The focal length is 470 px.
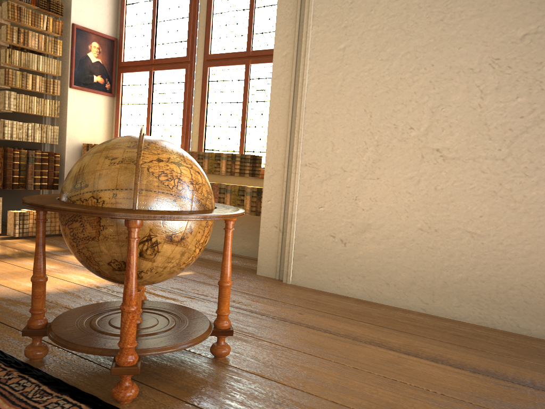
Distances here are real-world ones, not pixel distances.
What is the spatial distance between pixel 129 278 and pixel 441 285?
10.3 feet

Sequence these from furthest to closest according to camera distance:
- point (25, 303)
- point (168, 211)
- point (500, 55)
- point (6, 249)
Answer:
point (6, 249)
point (500, 55)
point (25, 303)
point (168, 211)

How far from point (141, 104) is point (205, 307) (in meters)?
4.87

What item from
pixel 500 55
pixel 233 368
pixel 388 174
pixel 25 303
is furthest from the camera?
pixel 388 174

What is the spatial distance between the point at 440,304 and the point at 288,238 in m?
1.75

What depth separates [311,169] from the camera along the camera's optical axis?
5.15 m

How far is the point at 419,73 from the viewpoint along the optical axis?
453cm

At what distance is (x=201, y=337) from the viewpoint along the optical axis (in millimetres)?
2773

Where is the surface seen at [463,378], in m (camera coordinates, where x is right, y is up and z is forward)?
(1.23, -1.12, 3.03)

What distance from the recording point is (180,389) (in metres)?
2.58

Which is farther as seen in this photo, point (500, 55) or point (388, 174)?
point (388, 174)

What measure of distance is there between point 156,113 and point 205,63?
126 cm

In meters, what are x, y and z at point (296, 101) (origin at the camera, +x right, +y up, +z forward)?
(0.27, 1.16, 5.34)

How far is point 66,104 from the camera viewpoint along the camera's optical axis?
298 inches

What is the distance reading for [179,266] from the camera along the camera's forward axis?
107 inches

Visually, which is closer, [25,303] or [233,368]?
[233,368]

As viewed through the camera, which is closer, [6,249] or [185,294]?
[185,294]

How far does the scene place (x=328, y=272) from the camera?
5060 mm

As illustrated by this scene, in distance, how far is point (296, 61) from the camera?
5.34 metres

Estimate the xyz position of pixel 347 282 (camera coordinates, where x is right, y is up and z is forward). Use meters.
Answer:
(0.79, -0.82, 4.95)

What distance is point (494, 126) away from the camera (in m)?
4.18

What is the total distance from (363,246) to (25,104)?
17.7 ft

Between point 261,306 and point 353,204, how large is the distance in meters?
1.45
